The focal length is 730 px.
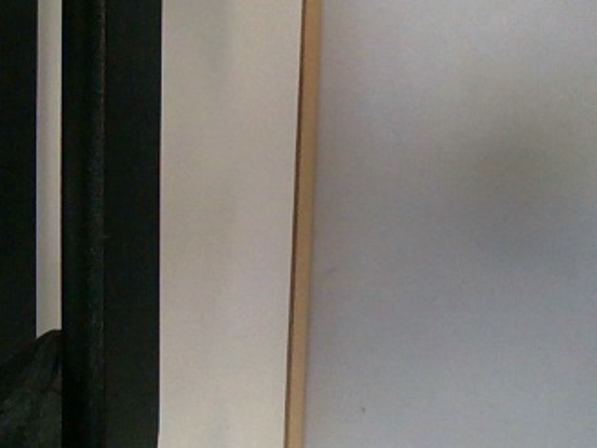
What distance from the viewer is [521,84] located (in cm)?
22.8

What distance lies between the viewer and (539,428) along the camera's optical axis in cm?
22.9

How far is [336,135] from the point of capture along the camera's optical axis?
255 millimetres

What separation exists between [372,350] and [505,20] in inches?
4.66

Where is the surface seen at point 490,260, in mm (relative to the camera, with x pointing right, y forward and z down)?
(62, 234, 12)

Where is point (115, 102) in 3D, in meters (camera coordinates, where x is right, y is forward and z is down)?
(-0.023, 0.091, -0.015)

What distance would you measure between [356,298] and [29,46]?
6.51 inches

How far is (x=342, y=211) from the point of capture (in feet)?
0.838

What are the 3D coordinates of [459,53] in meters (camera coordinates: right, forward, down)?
(0.053, 0.236, -0.056)

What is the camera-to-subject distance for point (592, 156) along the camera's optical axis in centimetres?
22.0

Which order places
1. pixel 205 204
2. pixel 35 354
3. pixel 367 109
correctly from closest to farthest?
pixel 35 354, pixel 205 204, pixel 367 109

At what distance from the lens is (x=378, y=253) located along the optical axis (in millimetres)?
250

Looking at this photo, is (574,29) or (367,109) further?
(367,109)

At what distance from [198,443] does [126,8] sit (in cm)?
13.4

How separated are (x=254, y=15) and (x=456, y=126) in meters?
0.075

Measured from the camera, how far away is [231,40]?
20.2 centimetres

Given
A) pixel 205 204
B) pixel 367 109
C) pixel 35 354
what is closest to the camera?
pixel 35 354

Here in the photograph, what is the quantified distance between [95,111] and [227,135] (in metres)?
0.114

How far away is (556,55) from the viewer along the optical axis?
0.734ft

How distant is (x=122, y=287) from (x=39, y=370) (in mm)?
14

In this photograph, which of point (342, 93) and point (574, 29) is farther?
point (342, 93)

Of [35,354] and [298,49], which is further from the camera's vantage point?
[298,49]

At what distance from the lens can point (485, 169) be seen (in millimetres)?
234
